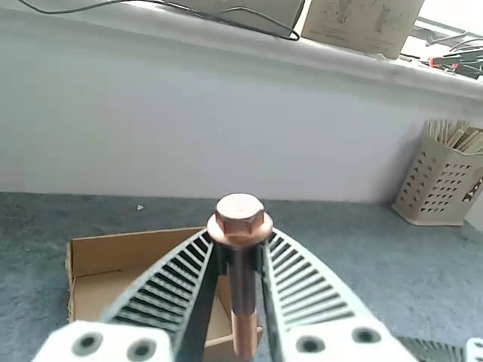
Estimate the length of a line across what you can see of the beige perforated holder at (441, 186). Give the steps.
Actual span ≈ 15.4 cm
Edge pixels: (424, 225), (458, 152)
Apparent span = √((458 - 424)² + (225 - 152)²) = 81 px
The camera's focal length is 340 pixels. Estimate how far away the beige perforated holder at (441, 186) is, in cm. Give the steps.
Distance from the camera = focal length · actual span / apparent span = 340 · 15.4 / 81 = 64.6 cm
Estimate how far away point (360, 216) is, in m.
0.635
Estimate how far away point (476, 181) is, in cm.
63.0
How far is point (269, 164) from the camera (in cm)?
57.4
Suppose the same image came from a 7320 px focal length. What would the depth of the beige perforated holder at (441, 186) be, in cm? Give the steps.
Distance from the camera = focal length · actual span / apparent span = 7320 · 15.4 / 81 = 1391.7 cm
